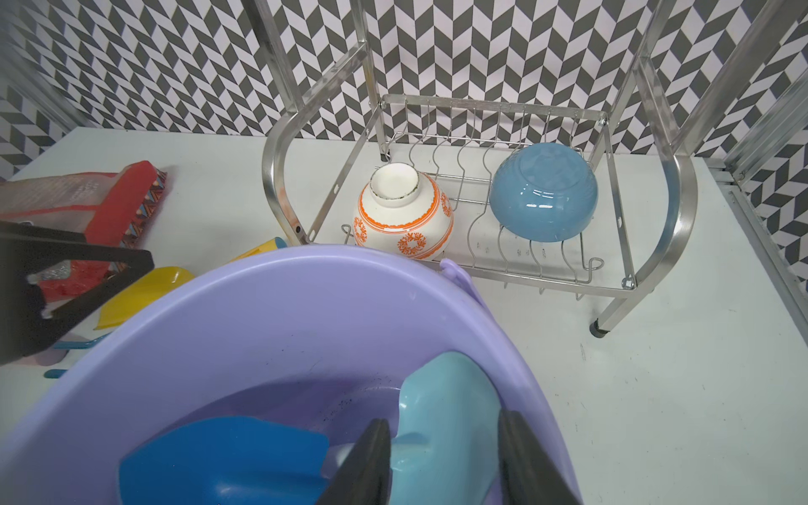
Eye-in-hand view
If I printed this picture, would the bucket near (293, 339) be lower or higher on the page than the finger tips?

The bucket near (293, 339) is higher in the picture.

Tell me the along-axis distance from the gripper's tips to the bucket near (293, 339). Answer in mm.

Estimated 71 millimeters.

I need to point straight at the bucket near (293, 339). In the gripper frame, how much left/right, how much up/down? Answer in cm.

Move 8 centimeters to the left and 3 centimeters down.

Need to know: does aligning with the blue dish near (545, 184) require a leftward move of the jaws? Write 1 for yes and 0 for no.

0

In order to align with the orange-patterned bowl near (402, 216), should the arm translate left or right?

I'm going with left.

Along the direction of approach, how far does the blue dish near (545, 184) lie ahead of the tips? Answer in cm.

22 centimeters forward.

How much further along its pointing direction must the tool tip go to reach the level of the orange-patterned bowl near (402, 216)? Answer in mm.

Still 190 millimeters.

